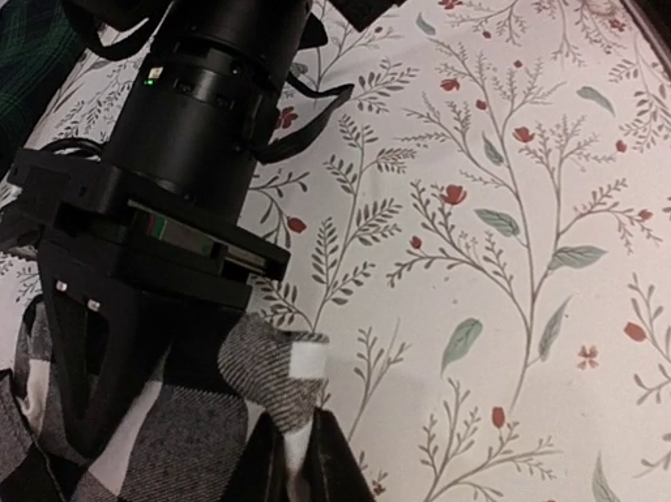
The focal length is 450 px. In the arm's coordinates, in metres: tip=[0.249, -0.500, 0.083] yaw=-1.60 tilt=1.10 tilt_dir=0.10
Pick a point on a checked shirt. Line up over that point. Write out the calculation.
Checked shirt: pixel (195, 442)
Going straight down, the gripper lands at: (296, 426)
Error right in the picture: about -0.034 m
Error up in the picture: about -0.003 m
Picture right, in the arm's axes = (cos(yaw), sin(yaw)) = (cos(-1.60), sin(-1.60)) = (-0.029, -1.000)
Picture up, in the arm's axes = (-sin(yaw), cos(yaw)) = (1.000, -0.029)
Move = error right * picture right + error up * picture up = -0.034 * (-0.029, -1.000) + (-0.003) * (1.000, -0.029) = (-0.002, 0.034) m
New position = tip + move = (0.249, -0.500) + (-0.002, 0.034) = (0.247, -0.466) m
Distance to move = sqrt((-0.002)^2 + 0.034^2) = 0.034 m
Lined up to begin with (within 0.02 m)? 0.034 >= 0.02, so no
